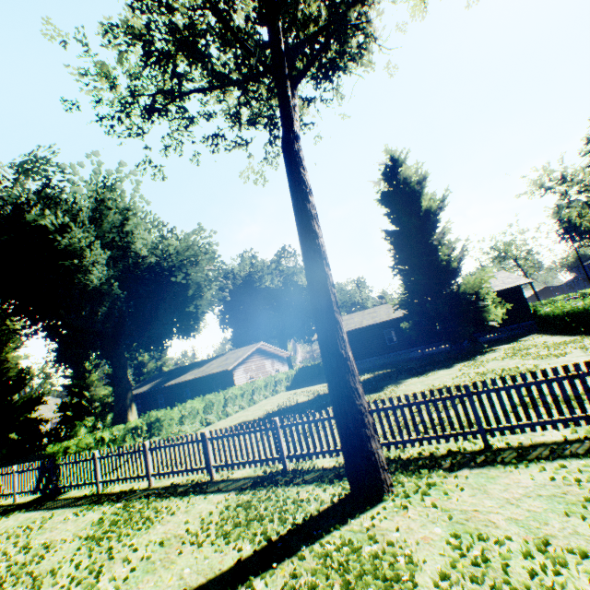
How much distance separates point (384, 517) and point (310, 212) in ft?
20.0

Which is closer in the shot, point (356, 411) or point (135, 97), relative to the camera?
point (356, 411)

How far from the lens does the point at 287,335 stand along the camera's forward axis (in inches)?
2126

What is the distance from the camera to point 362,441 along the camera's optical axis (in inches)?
223

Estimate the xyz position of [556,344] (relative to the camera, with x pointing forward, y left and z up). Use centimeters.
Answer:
(1738, -1539, -290)

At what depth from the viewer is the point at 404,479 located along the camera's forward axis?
236 inches

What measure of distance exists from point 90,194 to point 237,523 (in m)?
30.8

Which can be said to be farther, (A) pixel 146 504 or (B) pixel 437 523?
(A) pixel 146 504

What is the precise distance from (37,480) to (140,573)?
10.7 m

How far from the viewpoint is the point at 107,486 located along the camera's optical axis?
10.8 metres

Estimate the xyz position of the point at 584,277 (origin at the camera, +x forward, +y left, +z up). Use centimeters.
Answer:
(7631, -7476, 441)

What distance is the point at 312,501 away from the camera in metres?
6.02

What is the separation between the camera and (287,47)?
10.2m

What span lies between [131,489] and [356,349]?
84.7 ft

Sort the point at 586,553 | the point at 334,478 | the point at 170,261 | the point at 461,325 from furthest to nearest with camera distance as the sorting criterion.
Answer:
1. the point at 170,261
2. the point at 461,325
3. the point at 334,478
4. the point at 586,553

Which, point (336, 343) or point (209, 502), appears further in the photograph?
point (209, 502)

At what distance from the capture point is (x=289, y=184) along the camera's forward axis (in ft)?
23.9

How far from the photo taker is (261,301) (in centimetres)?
4406

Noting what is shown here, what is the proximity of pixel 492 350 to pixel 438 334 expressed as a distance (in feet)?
16.9

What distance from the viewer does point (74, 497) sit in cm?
1071

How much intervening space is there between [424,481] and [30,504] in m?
14.0

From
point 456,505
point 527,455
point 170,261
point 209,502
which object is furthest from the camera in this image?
point 170,261

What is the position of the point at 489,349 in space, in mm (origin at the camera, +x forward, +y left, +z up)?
(22547, -14902, -4192)
